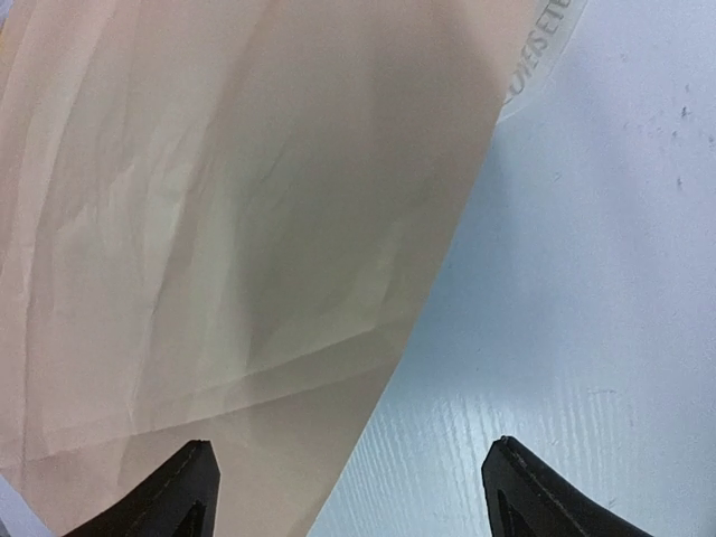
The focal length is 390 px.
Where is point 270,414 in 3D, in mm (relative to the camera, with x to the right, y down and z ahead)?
(-37, 68, 170)

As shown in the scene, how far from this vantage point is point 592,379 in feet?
0.43

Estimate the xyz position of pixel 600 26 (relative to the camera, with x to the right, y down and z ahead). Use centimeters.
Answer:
(11.0, -10.6, 12.1)

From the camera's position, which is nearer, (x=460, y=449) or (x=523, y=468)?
(x=523, y=468)

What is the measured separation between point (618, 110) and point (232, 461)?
245 millimetres

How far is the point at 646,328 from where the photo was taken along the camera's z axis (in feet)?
0.41

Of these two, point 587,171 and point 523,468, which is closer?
point 523,468

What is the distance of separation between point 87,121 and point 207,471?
22.4 cm

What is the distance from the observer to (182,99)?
0.570 ft

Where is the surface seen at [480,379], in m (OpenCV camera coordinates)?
(0.053, 0.044, 0.145)

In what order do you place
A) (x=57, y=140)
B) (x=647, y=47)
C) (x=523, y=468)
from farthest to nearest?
(x=57, y=140) > (x=647, y=47) > (x=523, y=468)

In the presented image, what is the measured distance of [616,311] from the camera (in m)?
0.13

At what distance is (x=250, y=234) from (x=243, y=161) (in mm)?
34

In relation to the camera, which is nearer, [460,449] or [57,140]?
[460,449]

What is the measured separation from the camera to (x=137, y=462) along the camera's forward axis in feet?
0.65

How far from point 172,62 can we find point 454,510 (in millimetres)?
269

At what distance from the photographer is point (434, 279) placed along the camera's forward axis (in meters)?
0.15

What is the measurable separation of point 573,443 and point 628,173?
11.5cm

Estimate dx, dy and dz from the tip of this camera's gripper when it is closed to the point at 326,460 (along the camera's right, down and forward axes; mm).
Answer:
(-13, 38, 70)

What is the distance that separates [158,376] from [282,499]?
0.09 metres

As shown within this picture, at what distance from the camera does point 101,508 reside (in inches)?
8.59

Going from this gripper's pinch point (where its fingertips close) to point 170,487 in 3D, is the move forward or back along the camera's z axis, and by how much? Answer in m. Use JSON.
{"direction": "back", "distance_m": 0.026}

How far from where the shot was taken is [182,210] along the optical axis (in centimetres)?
17.6

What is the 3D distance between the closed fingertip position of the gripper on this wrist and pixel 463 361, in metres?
0.07

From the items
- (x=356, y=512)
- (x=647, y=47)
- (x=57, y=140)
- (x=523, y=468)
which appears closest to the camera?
(x=523, y=468)

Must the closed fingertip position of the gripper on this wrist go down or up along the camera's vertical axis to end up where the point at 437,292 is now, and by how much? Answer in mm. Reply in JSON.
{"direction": "up", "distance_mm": 42}

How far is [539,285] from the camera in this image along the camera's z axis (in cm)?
13.7
